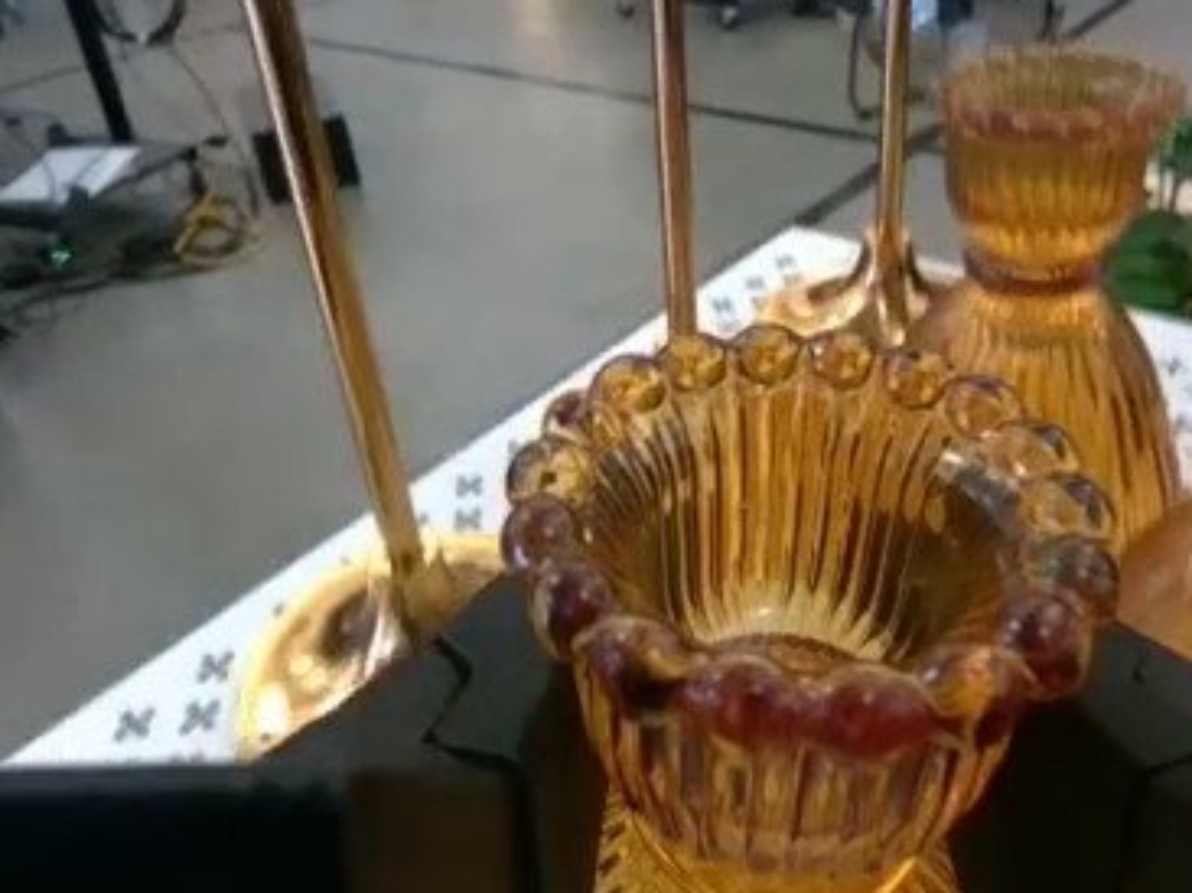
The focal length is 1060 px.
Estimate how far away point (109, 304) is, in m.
2.565
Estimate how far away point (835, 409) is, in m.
0.096
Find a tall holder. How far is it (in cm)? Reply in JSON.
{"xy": [385, 598], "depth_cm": 17.5}
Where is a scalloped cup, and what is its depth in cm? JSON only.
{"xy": [806, 536], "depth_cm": 10.0}
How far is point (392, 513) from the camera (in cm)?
16.7
